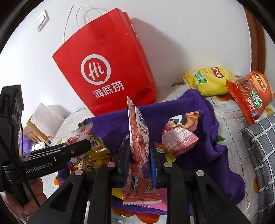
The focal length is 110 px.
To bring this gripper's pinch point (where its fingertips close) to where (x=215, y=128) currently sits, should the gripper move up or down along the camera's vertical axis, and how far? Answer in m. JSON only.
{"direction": "up", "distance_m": 0.019}

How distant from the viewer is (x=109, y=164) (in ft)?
0.252

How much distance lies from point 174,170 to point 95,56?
0.256 meters

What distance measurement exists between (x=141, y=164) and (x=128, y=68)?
205 millimetres

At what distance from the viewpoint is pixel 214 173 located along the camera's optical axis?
104 millimetres

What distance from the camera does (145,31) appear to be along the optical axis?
240 mm

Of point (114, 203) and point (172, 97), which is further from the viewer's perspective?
point (172, 97)

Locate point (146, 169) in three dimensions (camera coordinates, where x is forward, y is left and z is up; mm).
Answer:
(93, -6, -50)

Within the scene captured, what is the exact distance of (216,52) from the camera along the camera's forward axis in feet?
0.789

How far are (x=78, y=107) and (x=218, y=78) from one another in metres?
0.600

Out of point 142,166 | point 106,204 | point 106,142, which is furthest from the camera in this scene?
point 106,142

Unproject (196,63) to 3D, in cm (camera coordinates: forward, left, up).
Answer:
(28.9, -19.5, 18.3)

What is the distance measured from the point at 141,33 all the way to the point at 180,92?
0.219m

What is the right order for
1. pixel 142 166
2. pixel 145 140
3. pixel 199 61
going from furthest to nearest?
pixel 199 61, pixel 145 140, pixel 142 166

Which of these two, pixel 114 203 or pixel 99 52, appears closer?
pixel 114 203

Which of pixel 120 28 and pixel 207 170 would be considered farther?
pixel 120 28

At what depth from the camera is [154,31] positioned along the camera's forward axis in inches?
9.30

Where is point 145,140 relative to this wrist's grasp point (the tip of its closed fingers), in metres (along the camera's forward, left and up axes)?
(-0.013, -0.006, 0.011)

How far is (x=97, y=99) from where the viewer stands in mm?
295

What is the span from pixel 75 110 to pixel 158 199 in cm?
57.7

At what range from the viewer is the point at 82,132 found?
0.164m

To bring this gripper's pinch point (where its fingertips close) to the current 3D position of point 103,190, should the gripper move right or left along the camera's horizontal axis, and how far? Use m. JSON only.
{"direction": "left", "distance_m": 0.023}

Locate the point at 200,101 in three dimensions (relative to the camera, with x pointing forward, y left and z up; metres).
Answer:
(0.188, -0.124, 0.033)

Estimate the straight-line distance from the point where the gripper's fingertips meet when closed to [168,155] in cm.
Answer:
3.9

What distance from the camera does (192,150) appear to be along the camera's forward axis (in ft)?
0.518

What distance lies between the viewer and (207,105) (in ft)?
0.614

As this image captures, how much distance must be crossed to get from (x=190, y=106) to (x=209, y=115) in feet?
0.172
